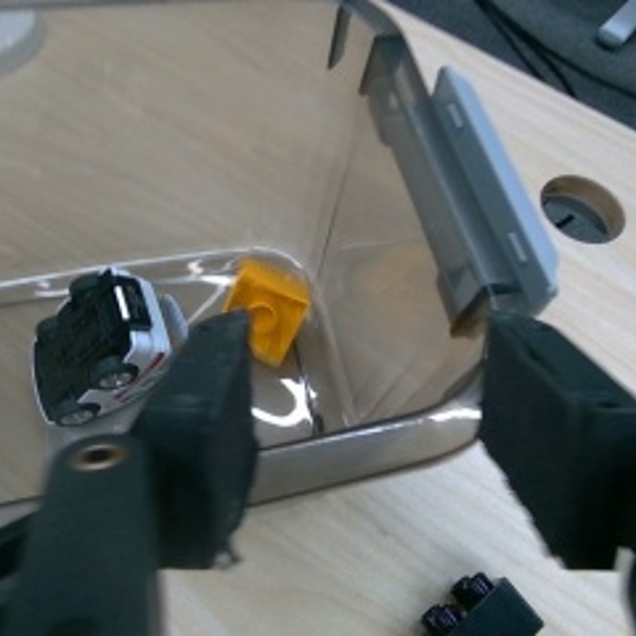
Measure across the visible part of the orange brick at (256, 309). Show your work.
Real size ≈ 3.2 cm
Edges: (229, 298), (299, 328)
Apparent size = √((299 - 229)² + (328 - 298)²) = 76 px
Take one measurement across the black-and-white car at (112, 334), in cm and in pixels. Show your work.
Real size ≈ 6.6 cm
Edges: (45, 416), (153, 285)
Apparent size = √((153 - 45)² + (416 - 285)²) = 170 px
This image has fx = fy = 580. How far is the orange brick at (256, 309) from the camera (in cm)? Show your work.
Depth = focal length · real size / apparent size = 580 · 3.2 / 76 = 24.4 cm
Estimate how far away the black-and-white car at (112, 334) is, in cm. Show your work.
Depth = focal length · real size / apparent size = 580 · 6.6 / 170 = 22.5 cm
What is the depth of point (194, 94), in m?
0.277
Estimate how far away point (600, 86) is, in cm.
139.3
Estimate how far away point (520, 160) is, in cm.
34.4
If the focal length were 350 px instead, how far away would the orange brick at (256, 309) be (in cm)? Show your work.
Depth = focal length · real size / apparent size = 350 · 3.2 / 76 = 14.7 cm
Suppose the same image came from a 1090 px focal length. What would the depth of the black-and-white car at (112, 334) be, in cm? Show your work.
Depth = focal length · real size / apparent size = 1090 · 6.6 / 170 = 42.3 cm
